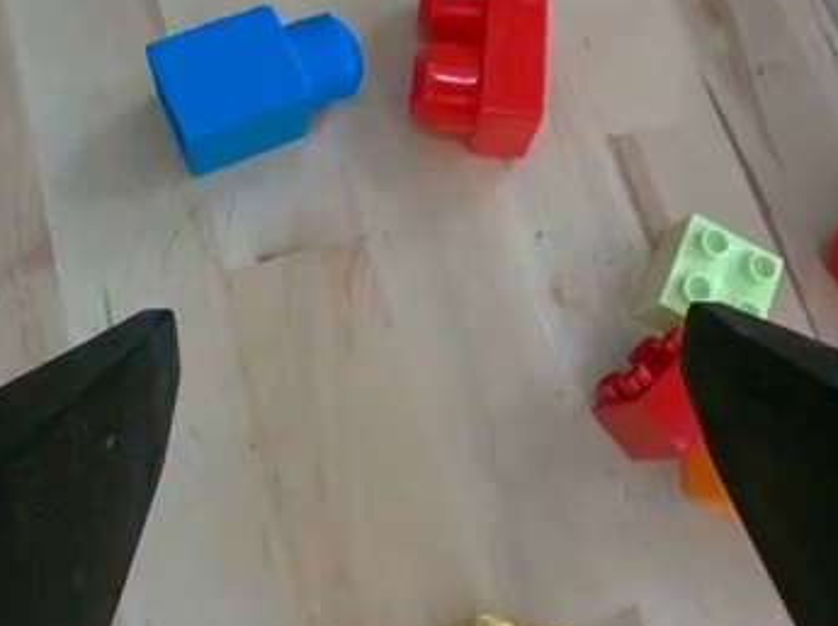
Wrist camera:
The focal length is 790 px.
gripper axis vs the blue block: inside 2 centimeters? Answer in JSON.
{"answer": false}
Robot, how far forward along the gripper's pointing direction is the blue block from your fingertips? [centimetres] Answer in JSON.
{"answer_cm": 12.1}
